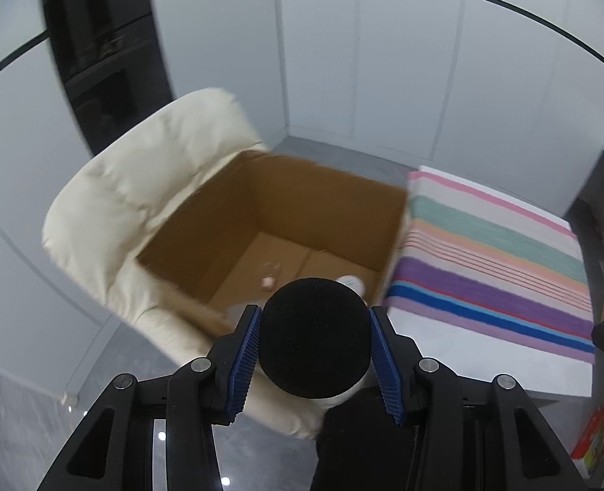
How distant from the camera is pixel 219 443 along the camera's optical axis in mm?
658

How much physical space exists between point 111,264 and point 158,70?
732mm

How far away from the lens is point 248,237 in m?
0.58

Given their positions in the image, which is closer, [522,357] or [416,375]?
[416,375]

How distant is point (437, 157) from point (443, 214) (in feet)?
2.97

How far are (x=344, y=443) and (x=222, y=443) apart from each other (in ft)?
2.05

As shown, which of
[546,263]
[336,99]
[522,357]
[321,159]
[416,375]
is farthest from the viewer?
[321,159]

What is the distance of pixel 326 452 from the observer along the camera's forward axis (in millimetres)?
257

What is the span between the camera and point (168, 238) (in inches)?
14.47

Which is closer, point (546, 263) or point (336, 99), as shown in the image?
point (546, 263)

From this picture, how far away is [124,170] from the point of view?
41.0cm

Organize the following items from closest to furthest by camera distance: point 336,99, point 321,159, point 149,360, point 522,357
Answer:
point 522,357 < point 149,360 < point 336,99 < point 321,159

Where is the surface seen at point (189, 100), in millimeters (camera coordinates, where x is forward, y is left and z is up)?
(492, 246, 311)

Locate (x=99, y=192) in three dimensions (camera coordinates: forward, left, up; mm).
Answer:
(369, 351, 90)

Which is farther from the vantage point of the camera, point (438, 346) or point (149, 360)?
point (149, 360)

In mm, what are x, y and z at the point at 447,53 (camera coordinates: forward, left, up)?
(854, -631, 852)

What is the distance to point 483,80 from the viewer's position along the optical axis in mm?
851

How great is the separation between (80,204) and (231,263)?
1.070 feet

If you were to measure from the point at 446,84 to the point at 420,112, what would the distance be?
212 millimetres

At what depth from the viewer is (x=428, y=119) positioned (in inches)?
45.49

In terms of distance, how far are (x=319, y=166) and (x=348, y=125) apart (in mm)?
1162

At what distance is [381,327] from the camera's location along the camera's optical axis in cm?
9.5

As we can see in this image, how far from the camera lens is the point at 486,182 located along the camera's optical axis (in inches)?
47.80
